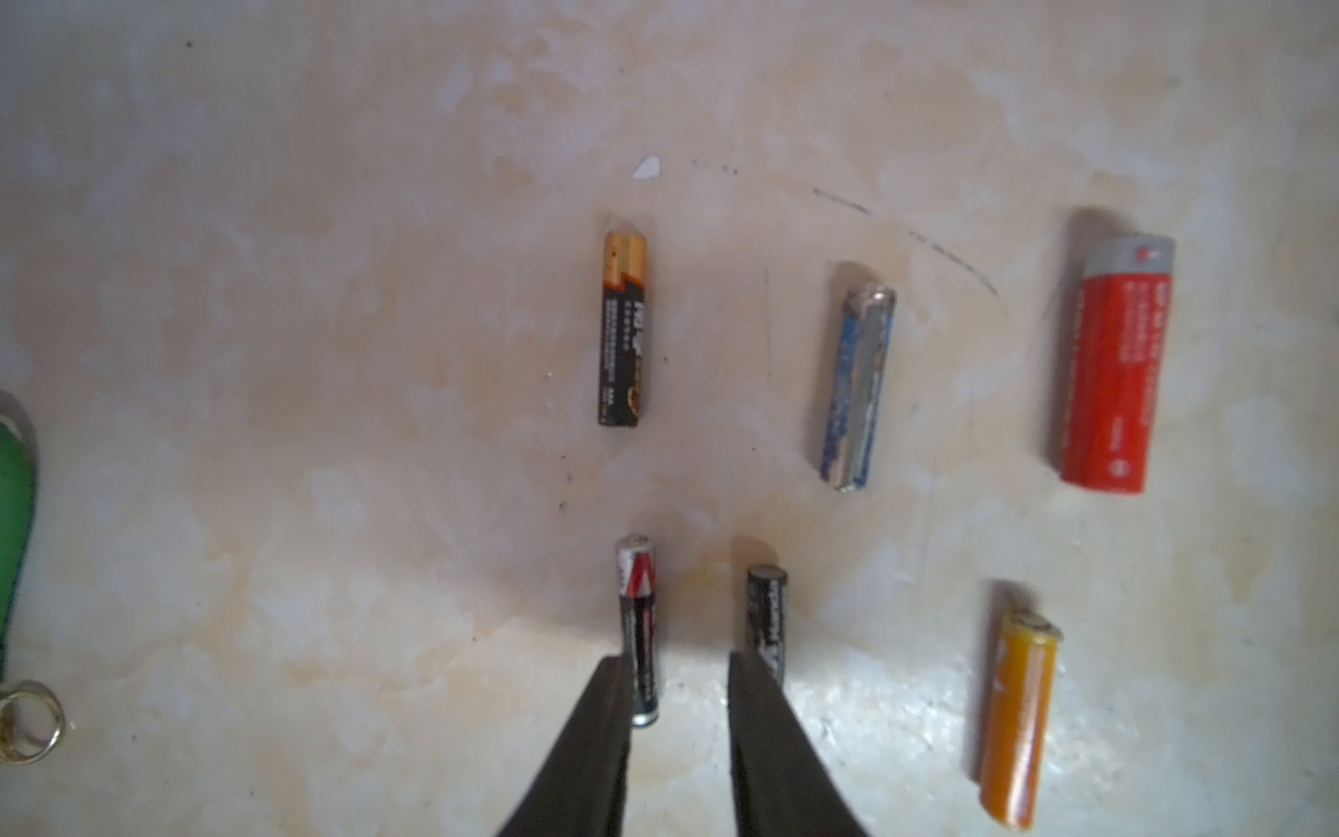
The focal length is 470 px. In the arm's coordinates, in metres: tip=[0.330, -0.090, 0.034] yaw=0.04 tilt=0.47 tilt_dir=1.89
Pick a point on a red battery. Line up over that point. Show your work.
Red battery: at (1127, 271)
Spot straight below the gripper: (687, 621)
Offset right in the picture ≈ 0.090 m
Offset up in the picture ≈ 0.076 m
Picture right, in the arm's axes = (cos(yaw), sin(yaw)) = (cos(0.04), sin(0.04)) = (0.999, 0.040)
Picture up, in the arm's axes = (-sin(yaw), cos(yaw)) = (-0.040, 0.999)
Move = offset right * picture right + offset up * picture up = 0.090 * (0.999, 0.040) + 0.076 * (-0.040, 0.999) = (0.087, 0.080) m
New position = tip + move = (0.330, -0.090) + (0.087, 0.080) = (0.417, -0.010) m
Distance to move = sqrt(0.087^2 + 0.080^2) = 0.118 m
Lined up to begin with (within 0.02 m)? 0.118 >= 0.02, so no
